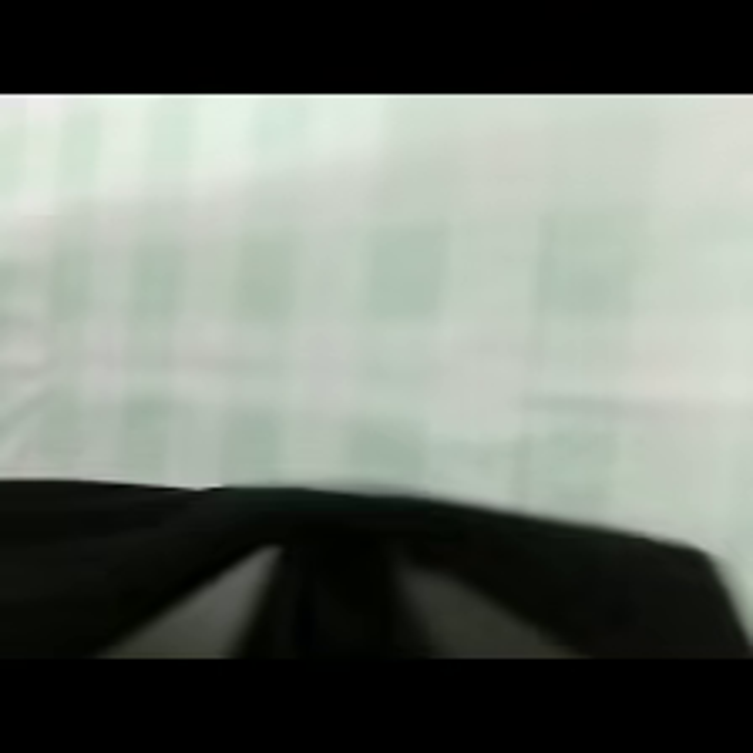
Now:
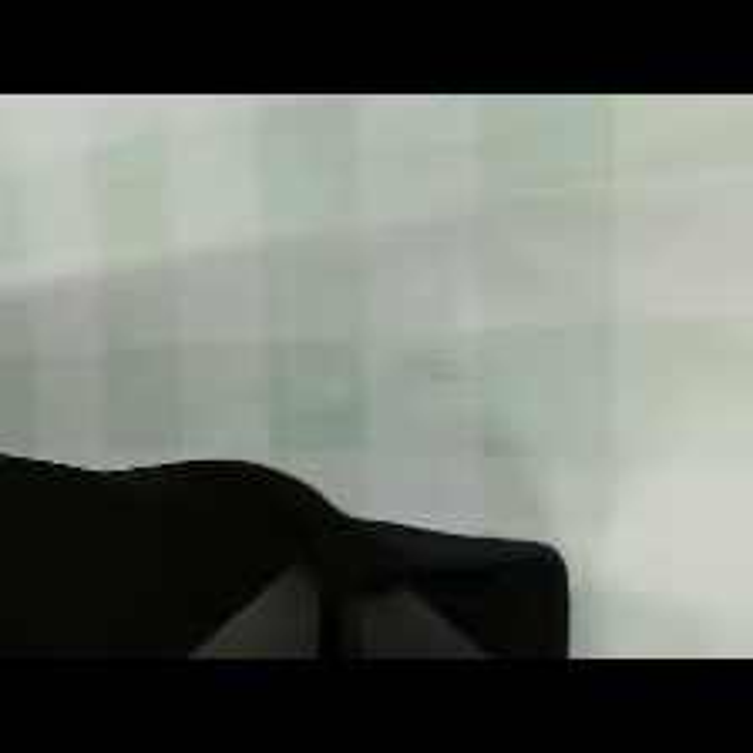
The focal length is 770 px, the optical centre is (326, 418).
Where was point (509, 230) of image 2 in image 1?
out of view
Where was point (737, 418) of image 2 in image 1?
out of view
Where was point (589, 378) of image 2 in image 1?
out of view
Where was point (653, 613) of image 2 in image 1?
out of view
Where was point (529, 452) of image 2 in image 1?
out of view
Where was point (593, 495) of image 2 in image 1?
out of view
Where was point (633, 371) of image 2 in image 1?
out of view
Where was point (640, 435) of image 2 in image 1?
out of view
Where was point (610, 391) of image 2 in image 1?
out of view
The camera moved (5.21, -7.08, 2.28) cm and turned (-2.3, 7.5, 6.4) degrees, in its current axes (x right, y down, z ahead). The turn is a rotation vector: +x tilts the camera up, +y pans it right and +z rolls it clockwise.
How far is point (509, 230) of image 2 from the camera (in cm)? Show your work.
Match in image 1: out of view, so can't triangulate
Depth: about 23.1 cm
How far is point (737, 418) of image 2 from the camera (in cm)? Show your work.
Match in image 1: out of view, so can't triangulate
Depth: about 20.7 cm
